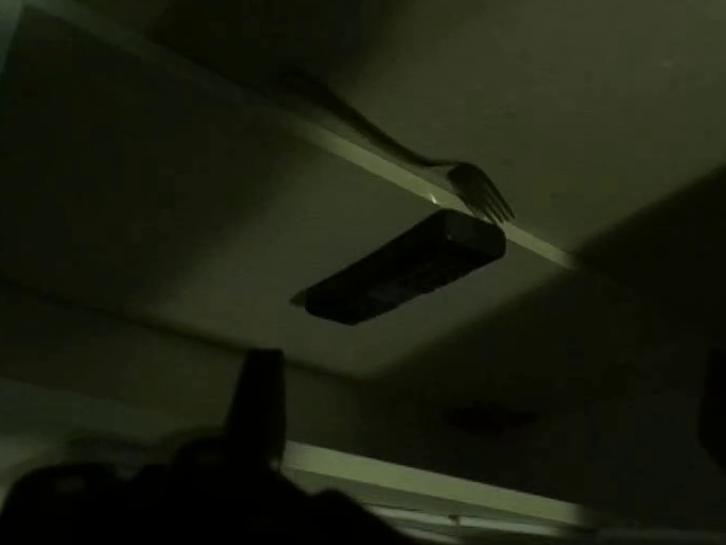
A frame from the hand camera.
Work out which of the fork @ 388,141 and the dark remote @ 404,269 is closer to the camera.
the fork
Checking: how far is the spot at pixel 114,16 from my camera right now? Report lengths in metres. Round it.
0.39 m
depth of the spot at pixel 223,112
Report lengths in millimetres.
427 mm
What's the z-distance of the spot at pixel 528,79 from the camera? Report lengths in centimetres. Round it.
40 cm
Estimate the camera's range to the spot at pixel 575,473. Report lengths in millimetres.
944 mm
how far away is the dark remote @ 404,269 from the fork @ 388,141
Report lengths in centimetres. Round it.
12 cm
